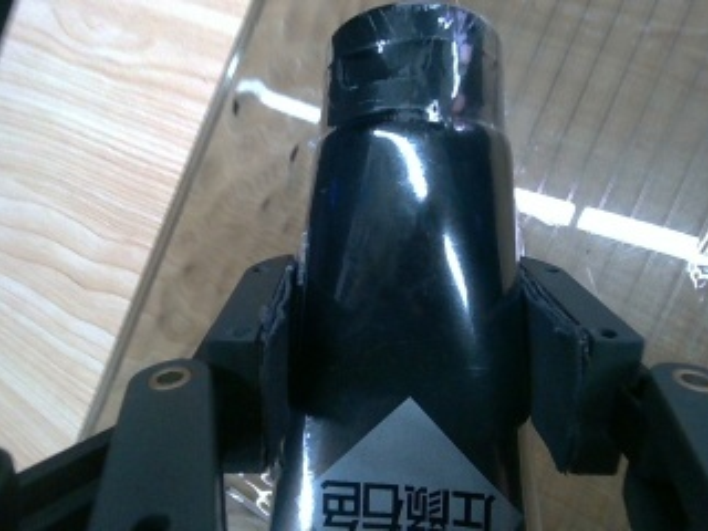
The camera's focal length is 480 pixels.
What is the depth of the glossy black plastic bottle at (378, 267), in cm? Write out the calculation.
Physical span: about 3.8 cm
Edges: (302, 262), (516, 277)
Span in pixels = sqrt((516 - 302)^2 + (277 - 262)^2) = 215 px
Distance from the camera = focal length * physical span / span in pixels = 480 * 3.8 / 215 = 8.5 cm
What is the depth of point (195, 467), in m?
0.051
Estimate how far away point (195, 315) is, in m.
0.155
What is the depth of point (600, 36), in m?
0.165
